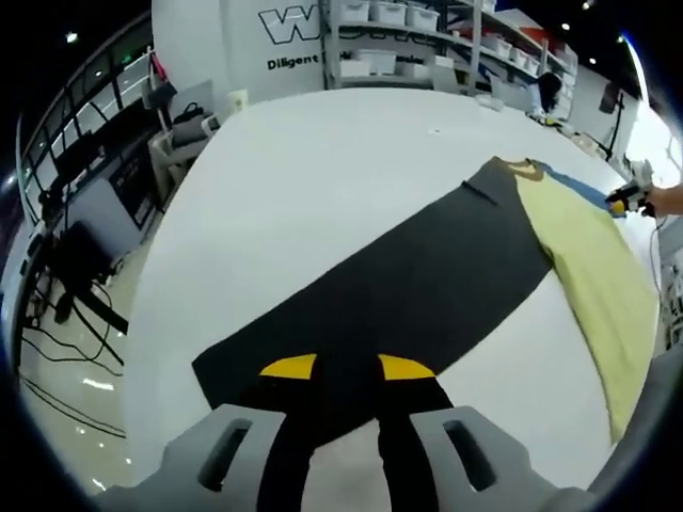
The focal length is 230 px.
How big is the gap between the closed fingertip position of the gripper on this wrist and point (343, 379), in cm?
2.4

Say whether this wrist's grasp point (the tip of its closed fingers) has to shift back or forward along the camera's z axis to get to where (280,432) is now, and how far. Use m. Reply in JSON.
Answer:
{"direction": "back", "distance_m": 0.075}

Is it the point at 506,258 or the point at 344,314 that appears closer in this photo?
the point at 344,314

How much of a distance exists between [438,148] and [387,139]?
0.09 metres

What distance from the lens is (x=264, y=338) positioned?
0.14 meters

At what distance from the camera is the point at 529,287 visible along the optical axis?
0.15 metres

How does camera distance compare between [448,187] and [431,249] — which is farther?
[448,187]

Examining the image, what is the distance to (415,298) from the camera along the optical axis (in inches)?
6.16

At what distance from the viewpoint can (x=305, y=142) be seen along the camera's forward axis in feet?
1.13

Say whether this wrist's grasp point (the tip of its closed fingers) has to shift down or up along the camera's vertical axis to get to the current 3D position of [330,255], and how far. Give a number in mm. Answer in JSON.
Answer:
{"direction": "up", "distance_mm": 51}

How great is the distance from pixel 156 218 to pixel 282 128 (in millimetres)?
1924

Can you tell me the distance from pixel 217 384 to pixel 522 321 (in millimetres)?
230

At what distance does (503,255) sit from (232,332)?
24.0 centimetres

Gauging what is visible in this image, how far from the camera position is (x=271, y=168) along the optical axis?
291 mm

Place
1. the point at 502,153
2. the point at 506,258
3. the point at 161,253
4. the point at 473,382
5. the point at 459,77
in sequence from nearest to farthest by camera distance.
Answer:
the point at 473,382 → the point at 506,258 → the point at 161,253 → the point at 502,153 → the point at 459,77

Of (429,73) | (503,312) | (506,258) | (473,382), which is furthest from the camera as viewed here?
(429,73)

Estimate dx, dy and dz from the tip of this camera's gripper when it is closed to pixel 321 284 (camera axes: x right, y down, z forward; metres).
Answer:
(-0.016, -0.029, 0.043)

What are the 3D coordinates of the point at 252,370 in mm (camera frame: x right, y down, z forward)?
(-60, 74, 124)

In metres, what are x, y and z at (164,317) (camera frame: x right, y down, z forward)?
(-0.161, 0.055, 0.149)

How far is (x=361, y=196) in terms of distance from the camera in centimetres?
23.6

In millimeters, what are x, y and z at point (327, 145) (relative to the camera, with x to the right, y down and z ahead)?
(-30, -175, 330)

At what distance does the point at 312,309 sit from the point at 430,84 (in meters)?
2.48

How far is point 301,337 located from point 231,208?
0.18 m

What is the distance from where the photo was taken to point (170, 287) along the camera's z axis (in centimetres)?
16.9

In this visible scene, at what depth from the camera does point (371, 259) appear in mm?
181

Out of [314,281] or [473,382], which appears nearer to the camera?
[473,382]

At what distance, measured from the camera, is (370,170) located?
0.893ft
